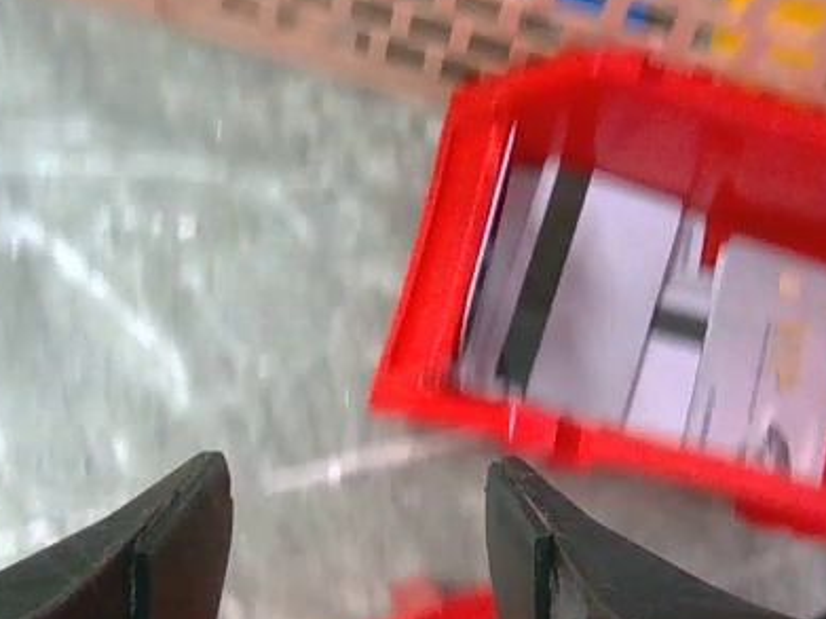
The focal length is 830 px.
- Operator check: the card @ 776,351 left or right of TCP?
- Right
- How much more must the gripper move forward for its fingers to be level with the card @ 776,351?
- 11.8 cm
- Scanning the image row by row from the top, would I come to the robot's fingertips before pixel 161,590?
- Yes
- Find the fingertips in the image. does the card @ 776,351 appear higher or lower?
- Higher
